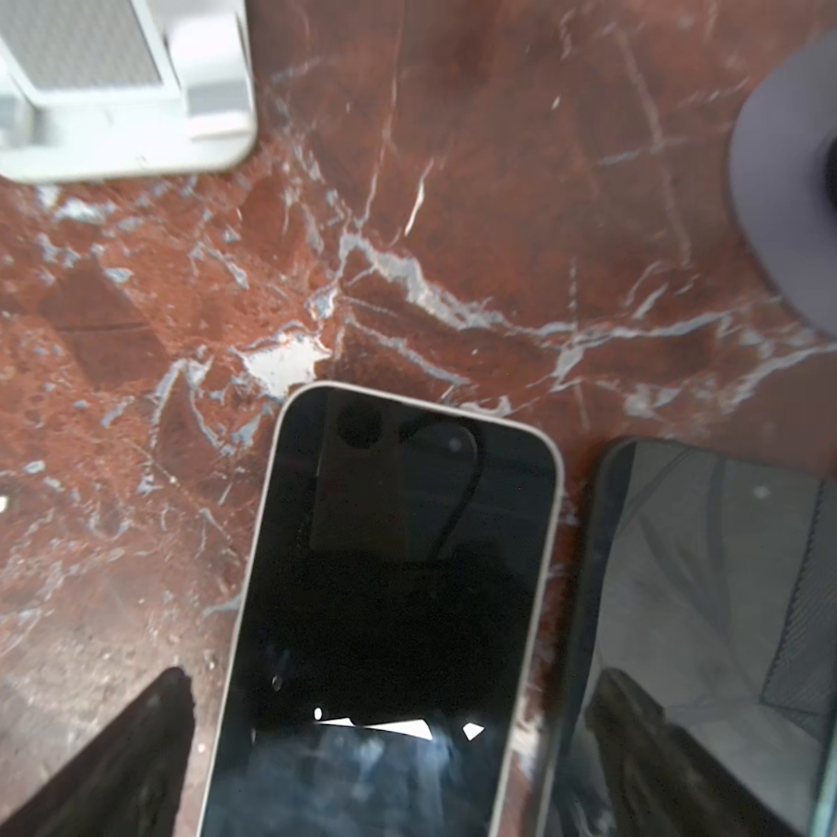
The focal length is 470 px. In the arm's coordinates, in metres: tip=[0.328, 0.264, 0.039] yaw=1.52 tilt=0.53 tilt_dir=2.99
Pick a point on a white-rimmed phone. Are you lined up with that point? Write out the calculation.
White-rimmed phone: pixel (386, 614)
Where the gripper would land: (386, 647)
Offset right in the picture ≈ 0.001 m
Offset up in the picture ≈ 0.007 m
Picture right, in the arm's axes = (cos(yaw), sin(yaw)) = (cos(1.52), sin(1.52)) = (0.051, 0.999)
Picture up, in the arm's axes = (-sin(yaw), cos(yaw)) = (-0.999, 0.051)
Move = offset right × picture right + offset up × picture up = 0.001 × (0.051, 0.999) + 0.007 × (-0.999, 0.051) = (-0.007, 0.001) m
Goal = tip + move = (0.328, 0.264) + (-0.007, 0.001) = (0.321, 0.265) m
Distance to move = √((-0.007)² + 0.001²) = 0.007 m
Lined up (within 0.02 m)? 0.007 < 0.02, so yes
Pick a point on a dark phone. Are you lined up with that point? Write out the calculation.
Dark phone: pixel (706, 637)
Where the gripper would land: (386, 647)
Offset right in the picture ≈ 0.084 m
Offset up in the picture ≈ 0.001 m
Picture right, in the arm's axes = (cos(yaw), sin(yaw)) = (cos(1.52), sin(1.52)) = (0.051, 0.999)
Picture up, in the arm's axes = (-sin(yaw), cos(yaw)) = (-0.999, 0.051)
Move = offset right × picture right + offset up × picture up = 0.084 × (0.051, 0.999) + 0.001 × (-0.999, 0.051) = (0.003, 0.084) m
Goal = tip + move = (0.328, 0.264) + (0.003, 0.084) = (0.331, 0.348) m
Distance to move = √(0.003² + 0.084²) = 0.084 m
Lined up (within 0.02 m)? 0.084 ≥ 0.02, so no
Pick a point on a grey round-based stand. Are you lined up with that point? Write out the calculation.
Grey round-based stand: pixel (785, 240)
Where the gripper would land: (386, 647)
Offset right in the picture ≈ 0.113 m
Offset up in the picture ≈ 0.102 m
Picture right, in the arm's axes = (cos(yaw), sin(yaw)) = (cos(1.52), sin(1.52)) = (0.051, 0.999)
Picture up, in the arm's axes = (-sin(yaw), cos(yaw)) = (-0.999, 0.051)
Move = offset right × picture right + offset up × picture up = 0.113 × (0.051, 0.999) + 0.102 × (-0.999, 0.051) = (-0.096, 0.118) m
Goal = tip + move = (0.328, 0.264) + (-0.096, 0.118) = (0.232, 0.382) m
Distance to move = √((-0.096)² + 0.118²) = 0.152 m
Lined up (within 0.02 m)? 0.152 ≥ 0.02, so no
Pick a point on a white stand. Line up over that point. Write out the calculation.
White stand: pixel (97, 95)
Where the gripper would land: (386, 647)
Offset right in the picture ≈ -0.068 m
Offset up in the picture ≈ 0.120 m
Picture right, in the arm's axes = (cos(yaw), sin(yaw)) = (cos(1.52), sin(1.52)) = (0.051, 0.999)
Picture up, in the arm's axes = (-sin(yaw), cos(yaw)) = (-0.999, 0.051)
Move = offset right × picture right + offset up × picture up = -0.068 × (0.051, 0.999) + 0.120 × (-0.999, 0.051) = (-0.123, -0.062) m
Goal = tip + move = (0.328, 0.264) + (-0.123, -0.062) = (0.205, 0.202) m
Distance to move = √((-0.123)² + (-0.062)²) = 0.138 m
Lined up before moving (within 0.02 m)? 0.138 ≥ 0.02, so no
